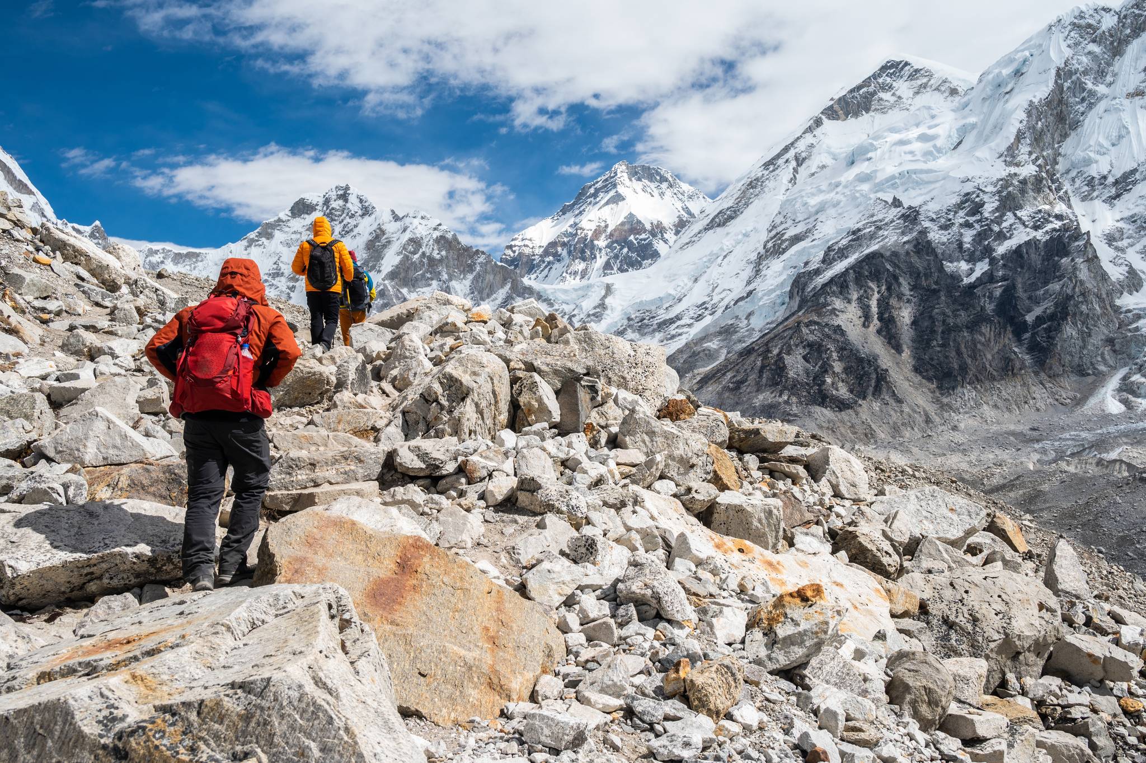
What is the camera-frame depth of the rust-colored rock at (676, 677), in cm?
477.3
